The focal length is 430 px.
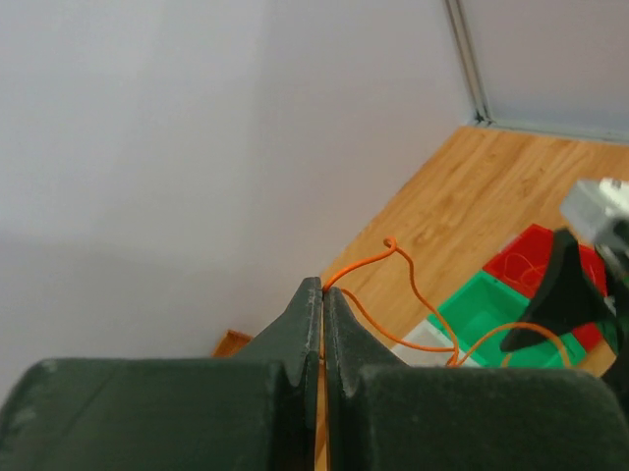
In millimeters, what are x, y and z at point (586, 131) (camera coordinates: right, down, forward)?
(603, -230, 919)

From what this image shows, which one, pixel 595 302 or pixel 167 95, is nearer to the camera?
pixel 595 302

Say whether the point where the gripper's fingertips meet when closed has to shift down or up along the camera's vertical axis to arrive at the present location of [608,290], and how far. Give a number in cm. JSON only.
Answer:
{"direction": "down", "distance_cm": 2.1}

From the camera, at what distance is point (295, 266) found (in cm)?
91.2

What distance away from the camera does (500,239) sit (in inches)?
31.05

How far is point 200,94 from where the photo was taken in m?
0.696

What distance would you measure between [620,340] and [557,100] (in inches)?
31.32

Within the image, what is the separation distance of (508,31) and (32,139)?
2.989 ft

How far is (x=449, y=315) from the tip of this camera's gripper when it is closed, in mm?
570

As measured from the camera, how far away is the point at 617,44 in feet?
2.497

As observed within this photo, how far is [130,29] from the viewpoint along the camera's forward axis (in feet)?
2.009

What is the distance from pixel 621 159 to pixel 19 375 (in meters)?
1.105

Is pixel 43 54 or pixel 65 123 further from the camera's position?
pixel 65 123

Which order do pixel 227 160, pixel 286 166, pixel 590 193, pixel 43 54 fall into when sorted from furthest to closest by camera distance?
pixel 286 166 → pixel 227 160 → pixel 43 54 → pixel 590 193

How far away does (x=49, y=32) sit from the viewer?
1.840ft

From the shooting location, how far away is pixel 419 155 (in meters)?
1.035

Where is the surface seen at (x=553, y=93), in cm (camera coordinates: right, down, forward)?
(53.2, -31.5, 92.4)

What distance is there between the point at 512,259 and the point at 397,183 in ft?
1.330

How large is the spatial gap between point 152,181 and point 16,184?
0.599ft

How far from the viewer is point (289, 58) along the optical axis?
766 mm

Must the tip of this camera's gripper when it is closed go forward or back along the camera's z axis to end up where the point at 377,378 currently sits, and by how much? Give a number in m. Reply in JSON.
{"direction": "back", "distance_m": 0.114}

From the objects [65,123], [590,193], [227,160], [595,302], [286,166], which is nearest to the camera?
[590,193]

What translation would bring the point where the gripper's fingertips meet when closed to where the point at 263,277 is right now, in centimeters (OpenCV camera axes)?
(-10.6, 6.6, 72.5)

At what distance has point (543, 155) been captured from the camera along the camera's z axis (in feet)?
2.894

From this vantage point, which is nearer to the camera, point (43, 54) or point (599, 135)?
point (43, 54)

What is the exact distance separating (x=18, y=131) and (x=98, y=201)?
0.448 feet

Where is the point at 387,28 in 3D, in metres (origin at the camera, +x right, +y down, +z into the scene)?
(0.152, -0.427, 0.873)
